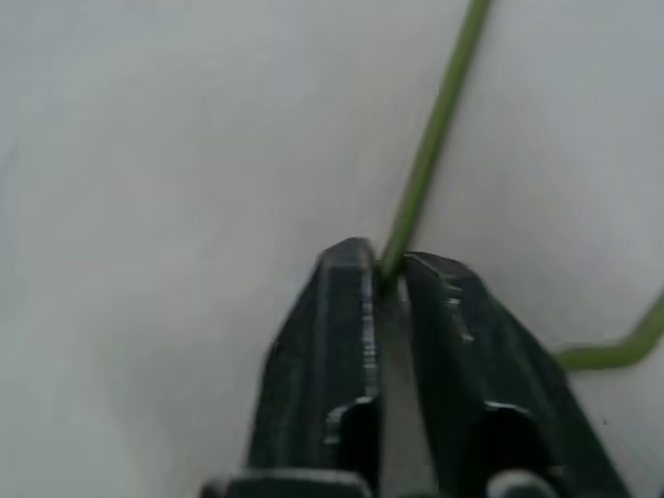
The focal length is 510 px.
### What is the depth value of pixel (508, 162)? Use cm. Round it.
11 cm.

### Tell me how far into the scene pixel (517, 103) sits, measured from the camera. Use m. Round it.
0.11 m.

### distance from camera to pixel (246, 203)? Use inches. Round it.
4 in.

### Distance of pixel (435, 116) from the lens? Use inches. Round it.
4 in.

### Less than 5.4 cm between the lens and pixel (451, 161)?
No.

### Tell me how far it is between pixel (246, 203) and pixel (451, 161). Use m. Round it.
0.04 m.

